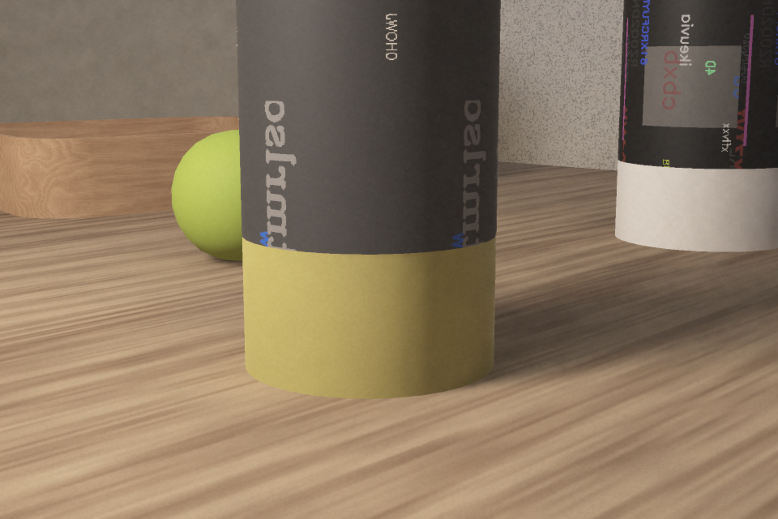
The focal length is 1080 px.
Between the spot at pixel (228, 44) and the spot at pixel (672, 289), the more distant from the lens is the spot at pixel (228, 44).
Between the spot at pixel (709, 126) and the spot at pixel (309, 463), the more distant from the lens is the spot at pixel (709, 126).
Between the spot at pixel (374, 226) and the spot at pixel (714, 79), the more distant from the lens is the spot at pixel (714, 79).
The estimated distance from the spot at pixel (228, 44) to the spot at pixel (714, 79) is 288.3 cm.
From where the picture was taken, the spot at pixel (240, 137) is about 31.0 cm away.
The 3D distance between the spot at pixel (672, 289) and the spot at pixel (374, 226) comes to 19.2 cm.
